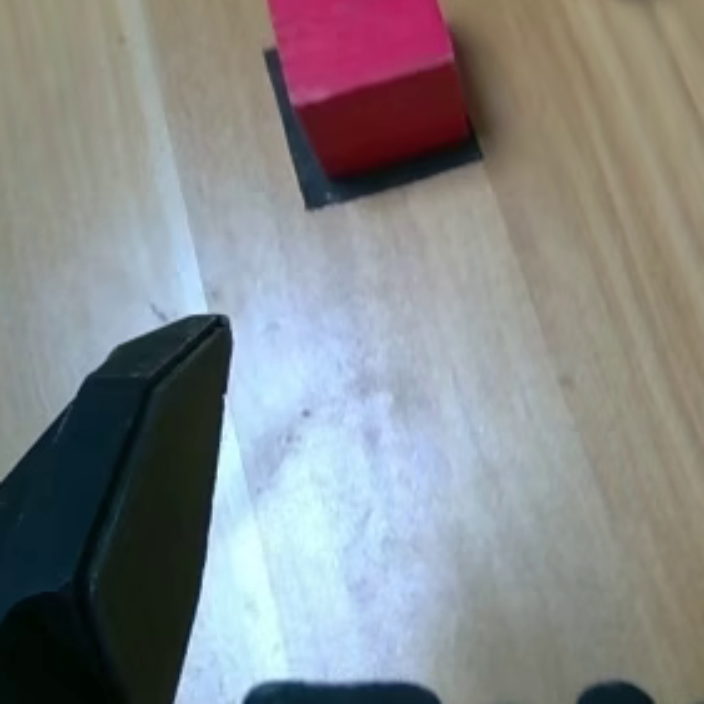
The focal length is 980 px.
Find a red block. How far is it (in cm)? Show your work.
Pixel: (358, 23)
Edges: (285, 83), (447, 32)
Size in the image = √((447 − 285)² + (83 − 32)²) = 170 px
Physical size ≈ 4.0 cm
Depth = focal length × physical size / size in the image = 980 × 4.0 / 170 = 23.1 cm
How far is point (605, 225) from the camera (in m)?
0.251
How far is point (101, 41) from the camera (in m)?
0.289
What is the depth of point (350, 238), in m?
0.258
